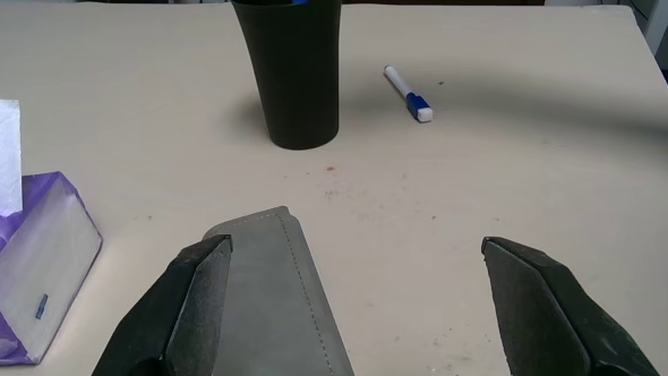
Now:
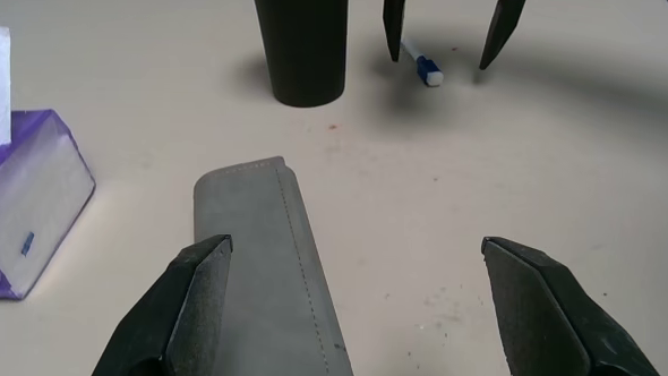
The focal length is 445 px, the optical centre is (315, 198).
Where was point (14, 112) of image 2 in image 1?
[23, 178]
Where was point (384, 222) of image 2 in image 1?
[388, 264]
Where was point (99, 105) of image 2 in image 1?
[99, 158]
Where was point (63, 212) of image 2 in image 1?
[74, 271]
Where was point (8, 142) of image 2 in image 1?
[20, 209]
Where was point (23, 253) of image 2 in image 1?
[37, 316]
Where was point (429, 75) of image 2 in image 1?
[420, 111]
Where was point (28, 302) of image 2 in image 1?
[44, 366]
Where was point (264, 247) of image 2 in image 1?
[276, 300]
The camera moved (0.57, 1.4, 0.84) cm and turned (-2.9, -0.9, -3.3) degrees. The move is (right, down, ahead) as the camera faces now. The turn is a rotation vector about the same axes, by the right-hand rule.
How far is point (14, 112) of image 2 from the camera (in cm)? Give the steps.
Match in image 1: (23, 178)
Lens distortion: small
Without the rotation = (23, 178) rotated by (2.9, 0.9, 3.3) degrees = (34, 139)
Parallax in y = 139 - 112 = 27 px
Pixels from centre = 139 - 198 = -59 px
Depth = (focal length · move down - pixels from centre · move ahead) / parallax = (445 · 1.4 - (-59) · 0.84) / 27 = (623 - (-49.56)) / 27 = 672.56 / 27 = 24.9 cm
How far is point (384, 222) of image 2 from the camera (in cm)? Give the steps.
Match in image 1: (388, 264)
Lens distortion: small
Without the rotation = (388, 264) rotated by (2.9, 0.9, 3.3) degrees = (391, 246)
Parallax in y = 246 - 222 = 24 px
Pixels from centre = 246 - 198 = 48 px
Depth = (focal length · move down - pixels from centre · move ahead) / parallax = (445 · 1.4 - 48 · 0.84) / 24 = (623 - 40.32) / 24 = 582.68 / 24 = 24.3 cm
